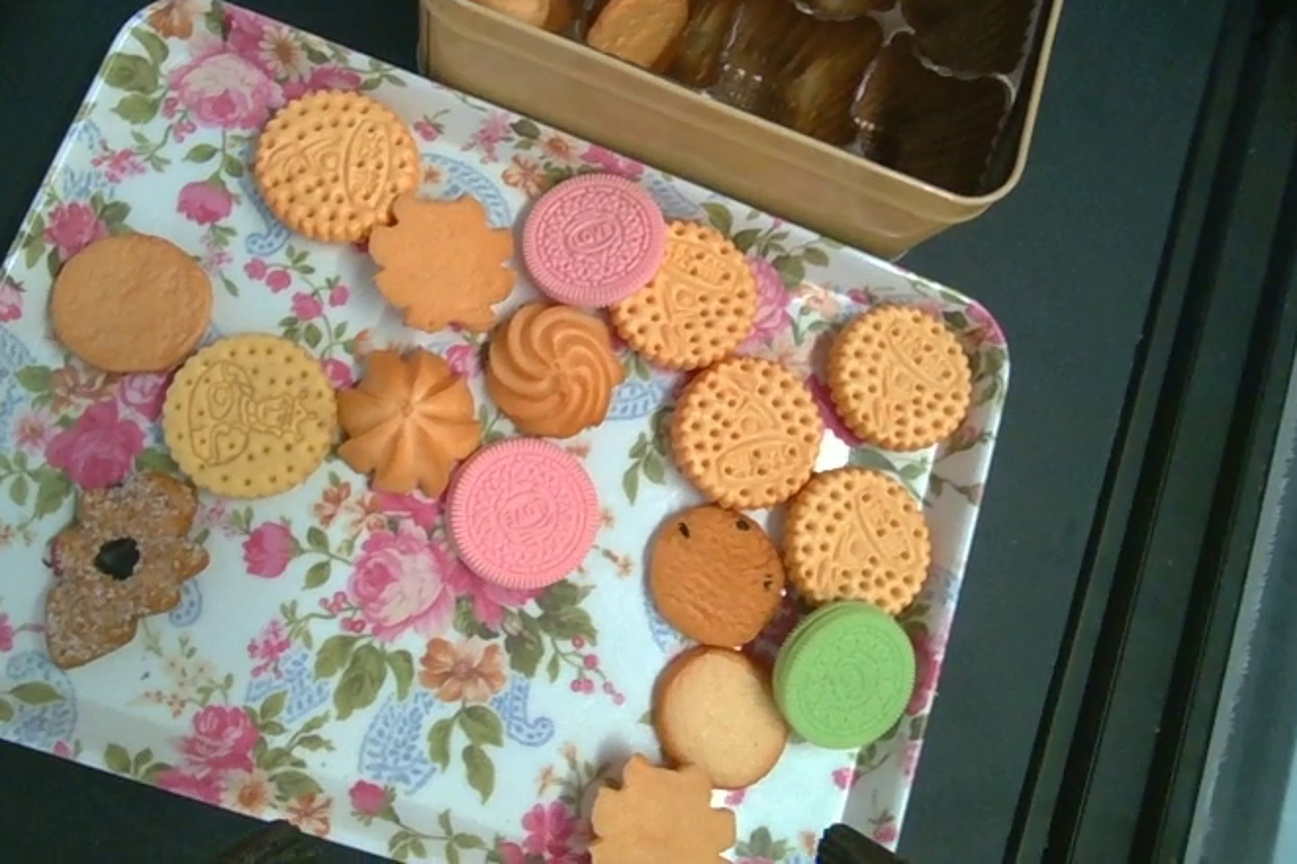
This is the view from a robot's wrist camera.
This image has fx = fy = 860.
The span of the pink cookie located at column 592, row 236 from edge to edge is 4.4 cm.
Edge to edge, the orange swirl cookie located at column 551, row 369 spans 4.1 cm.
